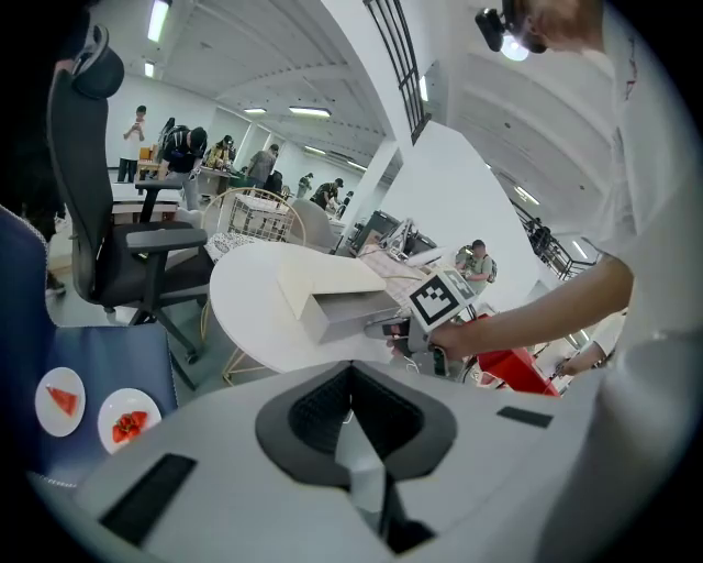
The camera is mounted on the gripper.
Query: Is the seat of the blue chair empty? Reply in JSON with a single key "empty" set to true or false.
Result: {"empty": false}
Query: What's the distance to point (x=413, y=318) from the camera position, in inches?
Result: 9.1 inches
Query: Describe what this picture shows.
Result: A fisheye view from a gripper shows a large bright room with people working at tables, a round white table with an open box on it, a black office chair, and a blue chair holding two white plates of red food.
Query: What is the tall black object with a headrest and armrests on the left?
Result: It is an office chair.
